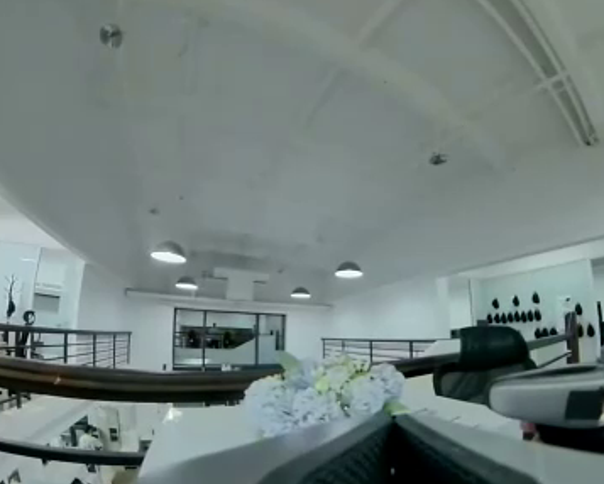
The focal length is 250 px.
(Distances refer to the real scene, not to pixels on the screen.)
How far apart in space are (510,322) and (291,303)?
574.9cm

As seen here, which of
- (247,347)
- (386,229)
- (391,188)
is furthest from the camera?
(247,347)

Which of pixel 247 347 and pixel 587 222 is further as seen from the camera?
pixel 247 347

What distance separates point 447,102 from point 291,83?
1763 mm

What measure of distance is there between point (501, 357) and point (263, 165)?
407.9 cm

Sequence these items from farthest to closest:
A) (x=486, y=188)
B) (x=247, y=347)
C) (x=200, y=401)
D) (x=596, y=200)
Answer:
1. (x=247, y=347)
2. (x=486, y=188)
3. (x=596, y=200)
4. (x=200, y=401)

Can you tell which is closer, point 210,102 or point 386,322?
point 210,102

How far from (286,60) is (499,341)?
304.2 cm

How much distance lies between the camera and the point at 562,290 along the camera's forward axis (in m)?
3.199

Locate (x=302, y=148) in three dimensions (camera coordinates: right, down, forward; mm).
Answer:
(-42, -1346, 3764)

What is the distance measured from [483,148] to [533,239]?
1544 millimetres

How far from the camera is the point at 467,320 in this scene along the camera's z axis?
507.5 centimetres

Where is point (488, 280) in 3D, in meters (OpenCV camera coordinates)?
(4.462, 0.830, 5.030)

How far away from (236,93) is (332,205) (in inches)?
105.43

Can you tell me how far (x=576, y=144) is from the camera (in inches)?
85.28

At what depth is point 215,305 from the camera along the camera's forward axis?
751.3 cm

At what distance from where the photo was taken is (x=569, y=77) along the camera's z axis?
4.850 ft

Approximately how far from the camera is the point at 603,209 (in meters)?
1.741

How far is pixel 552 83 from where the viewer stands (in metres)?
1.675

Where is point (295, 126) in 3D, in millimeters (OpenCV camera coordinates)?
(-144, -1511, 3400)

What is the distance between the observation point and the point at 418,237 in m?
4.813

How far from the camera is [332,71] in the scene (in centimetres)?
257.8

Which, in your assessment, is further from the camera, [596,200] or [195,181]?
[195,181]
